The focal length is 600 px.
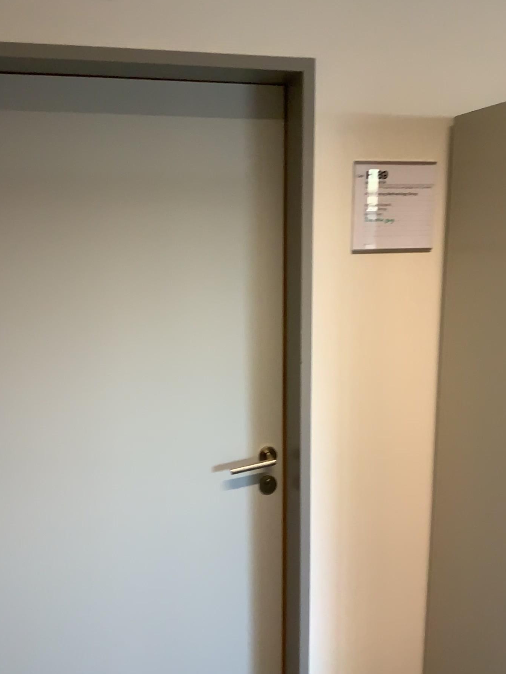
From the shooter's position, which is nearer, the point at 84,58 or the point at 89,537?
the point at 84,58

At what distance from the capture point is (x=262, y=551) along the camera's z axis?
1729 mm

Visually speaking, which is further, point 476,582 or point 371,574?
point 371,574

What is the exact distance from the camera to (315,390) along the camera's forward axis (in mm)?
1544

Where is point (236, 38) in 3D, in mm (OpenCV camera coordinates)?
(-37, -667, 1335)

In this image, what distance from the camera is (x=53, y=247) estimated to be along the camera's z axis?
1.45 meters

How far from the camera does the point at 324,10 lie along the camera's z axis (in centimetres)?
137

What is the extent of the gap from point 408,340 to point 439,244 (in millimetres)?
255

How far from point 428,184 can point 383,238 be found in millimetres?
176

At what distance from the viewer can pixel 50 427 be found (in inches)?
60.2

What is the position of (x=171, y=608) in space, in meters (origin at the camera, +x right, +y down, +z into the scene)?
(-0.23, 0.76, 1.70)

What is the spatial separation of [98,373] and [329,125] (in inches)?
32.8

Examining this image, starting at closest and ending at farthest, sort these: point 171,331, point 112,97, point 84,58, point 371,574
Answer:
point 84,58 < point 112,97 < point 171,331 < point 371,574

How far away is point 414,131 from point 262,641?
1.48m

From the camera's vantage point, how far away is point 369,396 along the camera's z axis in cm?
157

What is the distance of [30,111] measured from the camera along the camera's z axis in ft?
4.54

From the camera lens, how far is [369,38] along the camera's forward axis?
1.40 m

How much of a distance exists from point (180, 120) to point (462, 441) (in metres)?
1.05

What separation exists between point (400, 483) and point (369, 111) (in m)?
0.97

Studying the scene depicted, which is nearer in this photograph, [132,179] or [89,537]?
[132,179]

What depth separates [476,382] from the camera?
1.42 m

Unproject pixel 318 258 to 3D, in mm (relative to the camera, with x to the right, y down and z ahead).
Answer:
(161, -194, 1483)

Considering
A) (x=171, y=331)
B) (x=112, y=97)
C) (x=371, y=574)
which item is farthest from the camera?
(x=371, y=574)
